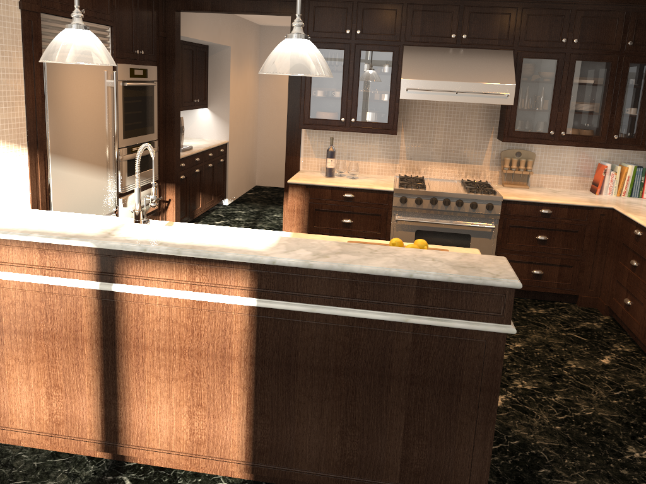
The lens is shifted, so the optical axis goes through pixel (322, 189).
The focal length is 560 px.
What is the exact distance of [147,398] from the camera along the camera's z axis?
2439 millimetres

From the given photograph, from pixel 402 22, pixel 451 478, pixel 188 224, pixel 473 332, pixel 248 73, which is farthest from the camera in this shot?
pixel 248 73

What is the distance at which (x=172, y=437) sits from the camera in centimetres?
246

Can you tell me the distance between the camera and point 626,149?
480cm

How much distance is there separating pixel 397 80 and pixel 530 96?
116 centimetres

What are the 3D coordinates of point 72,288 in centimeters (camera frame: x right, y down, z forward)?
(-107, 43, 238)

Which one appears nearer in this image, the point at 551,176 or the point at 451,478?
the point at 451,478

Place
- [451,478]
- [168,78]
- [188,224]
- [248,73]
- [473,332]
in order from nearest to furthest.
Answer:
[473,332] < [451,478] < [188,224] < [168,78] < [248,73]

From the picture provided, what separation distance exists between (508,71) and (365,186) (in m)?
1.53

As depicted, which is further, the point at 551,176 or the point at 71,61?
the point at 551,176

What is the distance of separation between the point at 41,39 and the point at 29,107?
1.51ft

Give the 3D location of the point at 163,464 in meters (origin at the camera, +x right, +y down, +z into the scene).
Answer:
(-0.74, 1.27, 2.58)

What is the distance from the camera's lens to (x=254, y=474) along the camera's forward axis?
252 centimetres

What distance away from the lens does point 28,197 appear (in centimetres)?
362

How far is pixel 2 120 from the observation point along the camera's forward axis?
3330 millimetres

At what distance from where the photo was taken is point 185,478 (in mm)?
2516

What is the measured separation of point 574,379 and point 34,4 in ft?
13.7

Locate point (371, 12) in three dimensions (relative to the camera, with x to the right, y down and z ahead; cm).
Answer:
(43, -156, 489)

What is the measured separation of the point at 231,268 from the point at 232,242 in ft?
0.49

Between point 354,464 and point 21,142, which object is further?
point 21,142

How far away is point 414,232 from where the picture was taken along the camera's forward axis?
4.86 metres

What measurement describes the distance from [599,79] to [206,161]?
4396 mm

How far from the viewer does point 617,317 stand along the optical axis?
14.8 ft
